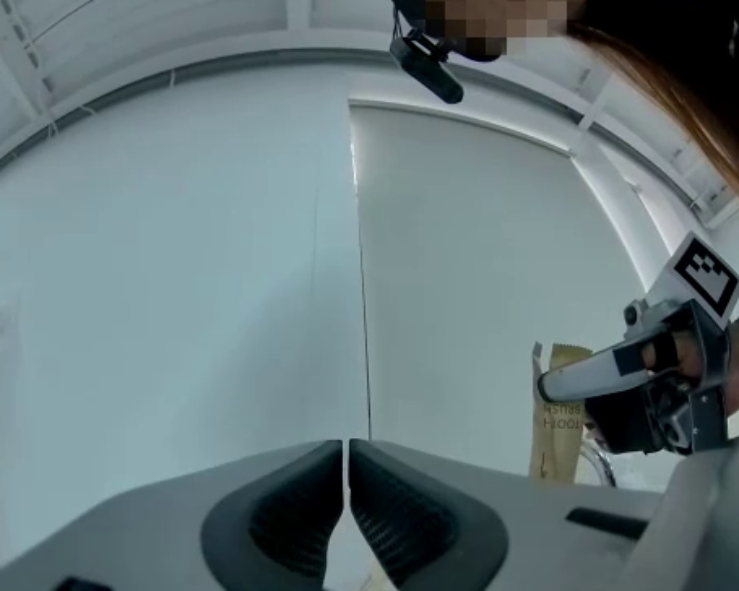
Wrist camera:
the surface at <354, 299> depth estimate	18.8 in.
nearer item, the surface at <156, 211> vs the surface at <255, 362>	The surface at <255, 362>.
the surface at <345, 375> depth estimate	16.1 in.
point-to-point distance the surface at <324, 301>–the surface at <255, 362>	6.8 in.
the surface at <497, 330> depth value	26.0 in.
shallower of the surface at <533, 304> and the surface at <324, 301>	The surface at <324, 301>.
